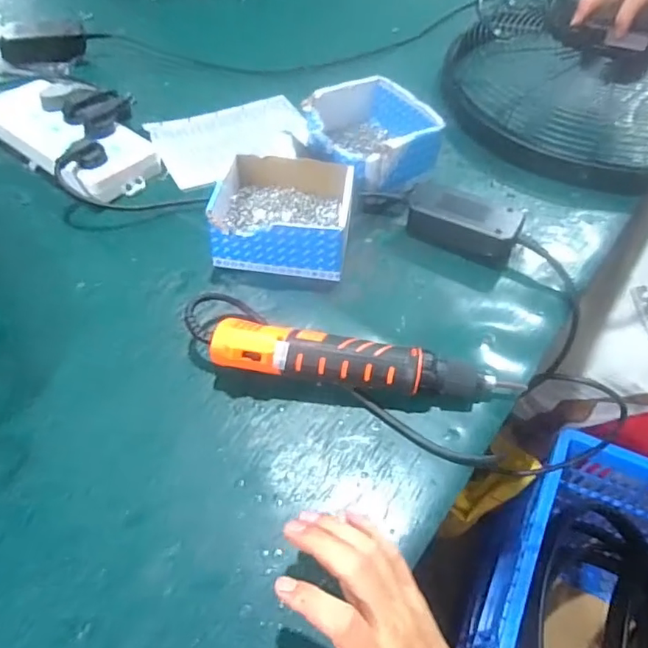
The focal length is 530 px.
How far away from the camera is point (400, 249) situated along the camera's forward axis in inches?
22.89

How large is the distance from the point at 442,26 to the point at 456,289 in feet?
1.959

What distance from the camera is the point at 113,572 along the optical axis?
1.265ft

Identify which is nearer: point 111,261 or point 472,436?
point 472,436

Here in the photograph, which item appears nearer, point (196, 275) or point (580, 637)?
point (196, 275)

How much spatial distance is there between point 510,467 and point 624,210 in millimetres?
380

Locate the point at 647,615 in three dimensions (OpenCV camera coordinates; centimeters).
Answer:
(46.9, 42.2, 77.3)

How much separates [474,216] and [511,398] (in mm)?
200

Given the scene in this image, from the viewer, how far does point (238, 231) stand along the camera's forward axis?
1.786ft

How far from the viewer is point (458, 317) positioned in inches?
20.52

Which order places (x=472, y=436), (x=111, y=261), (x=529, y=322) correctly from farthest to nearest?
1. (x=111, y=261)
2. (x=529, y=322)
3. (x=472, y=436)

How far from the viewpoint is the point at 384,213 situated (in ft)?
2.020

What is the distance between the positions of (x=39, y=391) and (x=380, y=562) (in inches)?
13.25

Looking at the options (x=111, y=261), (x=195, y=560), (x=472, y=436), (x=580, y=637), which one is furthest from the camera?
(x=580, y=637)

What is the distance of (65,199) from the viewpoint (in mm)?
626

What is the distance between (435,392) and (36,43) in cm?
75.8

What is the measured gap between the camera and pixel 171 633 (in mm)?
362

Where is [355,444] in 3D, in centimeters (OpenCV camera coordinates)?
(2.6, 10.0, 44.4)

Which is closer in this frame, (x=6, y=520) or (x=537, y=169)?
(x=6, y=520)

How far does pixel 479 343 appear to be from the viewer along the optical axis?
501 mm

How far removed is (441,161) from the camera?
69.7 centimetres

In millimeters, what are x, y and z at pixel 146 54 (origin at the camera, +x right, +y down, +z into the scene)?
(-269, -409, 807)

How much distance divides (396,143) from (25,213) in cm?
43.2
